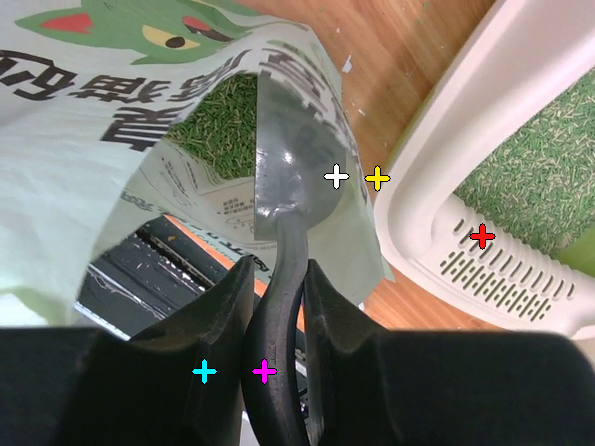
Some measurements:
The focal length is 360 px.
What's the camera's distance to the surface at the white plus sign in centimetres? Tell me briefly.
Close to 14.8 centimetres.
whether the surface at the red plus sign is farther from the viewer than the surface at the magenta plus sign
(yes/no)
Yes.
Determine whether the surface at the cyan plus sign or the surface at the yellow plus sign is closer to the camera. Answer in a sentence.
The surface at the cyan plus sign is closer to the camera.
